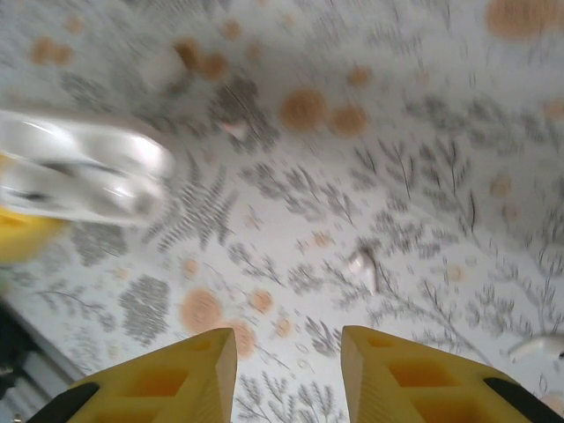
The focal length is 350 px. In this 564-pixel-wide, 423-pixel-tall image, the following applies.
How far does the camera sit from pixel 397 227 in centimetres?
25.2

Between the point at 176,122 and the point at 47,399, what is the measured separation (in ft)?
0.998

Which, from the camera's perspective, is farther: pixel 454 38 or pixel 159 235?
pixel 159 235

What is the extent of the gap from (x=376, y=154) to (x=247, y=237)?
125 mm

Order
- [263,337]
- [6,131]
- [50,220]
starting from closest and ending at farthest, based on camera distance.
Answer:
[6,131], [50,220], [263,337]

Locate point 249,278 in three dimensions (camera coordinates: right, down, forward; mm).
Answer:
(-29, 56, 285)

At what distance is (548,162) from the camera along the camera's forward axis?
8.92 inches

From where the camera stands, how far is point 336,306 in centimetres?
25.9

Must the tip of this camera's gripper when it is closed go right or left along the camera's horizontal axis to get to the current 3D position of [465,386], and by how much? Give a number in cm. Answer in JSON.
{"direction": "right", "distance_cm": 3.1}

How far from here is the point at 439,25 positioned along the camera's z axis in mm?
264

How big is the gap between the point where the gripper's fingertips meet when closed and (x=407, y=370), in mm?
33

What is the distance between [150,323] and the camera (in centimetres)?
31.2

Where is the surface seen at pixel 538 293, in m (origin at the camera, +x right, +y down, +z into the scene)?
(0.163, 0.052, 0.218)

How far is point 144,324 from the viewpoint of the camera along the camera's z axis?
1.027ft

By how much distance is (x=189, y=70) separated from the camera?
33.9 cm

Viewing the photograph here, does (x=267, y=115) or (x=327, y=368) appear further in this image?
(x=267, y=115)

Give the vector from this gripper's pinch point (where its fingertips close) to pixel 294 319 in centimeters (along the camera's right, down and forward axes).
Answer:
(0.7, 4.9, 17.5)

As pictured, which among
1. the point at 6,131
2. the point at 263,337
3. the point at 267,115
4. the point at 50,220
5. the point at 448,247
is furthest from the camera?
the point at 267,115

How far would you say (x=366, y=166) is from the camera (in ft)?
0.875

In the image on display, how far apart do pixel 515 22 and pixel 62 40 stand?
473 mm

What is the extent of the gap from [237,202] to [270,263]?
6.1cm

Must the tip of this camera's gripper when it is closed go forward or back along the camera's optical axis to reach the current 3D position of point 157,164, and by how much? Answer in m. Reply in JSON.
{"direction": "forward", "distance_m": 0.034}

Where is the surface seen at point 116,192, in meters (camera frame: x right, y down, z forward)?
(-0.065, -0.007, 0.132)

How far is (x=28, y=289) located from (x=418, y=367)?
431 mm

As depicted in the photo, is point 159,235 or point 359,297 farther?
point 159,235

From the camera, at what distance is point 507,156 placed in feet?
0.772

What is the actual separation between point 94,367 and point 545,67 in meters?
0.448
